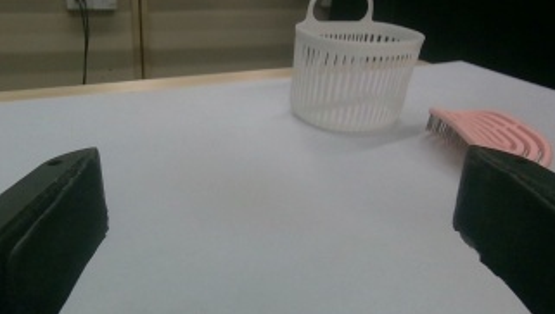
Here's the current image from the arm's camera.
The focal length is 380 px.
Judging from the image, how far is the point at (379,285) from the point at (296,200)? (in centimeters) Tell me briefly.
8.4 centimeters or so.
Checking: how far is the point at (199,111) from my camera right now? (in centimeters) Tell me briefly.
Roughly 39.4 centimeters.
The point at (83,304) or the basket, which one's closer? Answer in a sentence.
The point at (83,304) is closer to the camera.
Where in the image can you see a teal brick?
I can't see the teal brick here.
